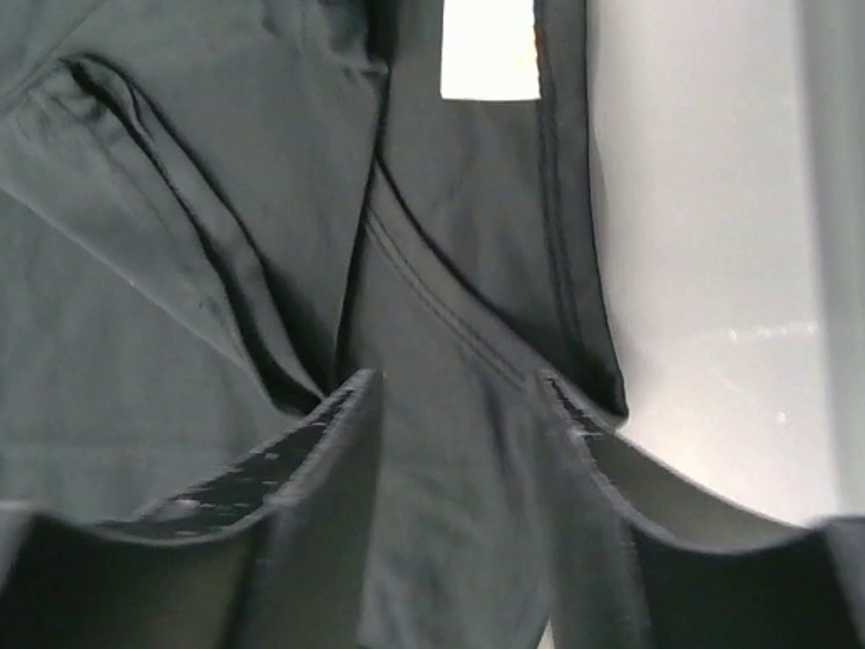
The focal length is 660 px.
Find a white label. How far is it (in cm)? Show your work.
Location: (487, 35)
Endpoints: (442, 36), (536, 36)
Apparent span = 536 − 442 = 94 px
Actual span ≈ 2.5 cm
Depth = focal length × actual span ÷ apparent span = 660 × 2.5 ÷ 94 = 17.6 cm
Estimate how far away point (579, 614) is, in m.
0.081
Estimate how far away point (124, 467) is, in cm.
24.9
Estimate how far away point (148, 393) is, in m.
0.237
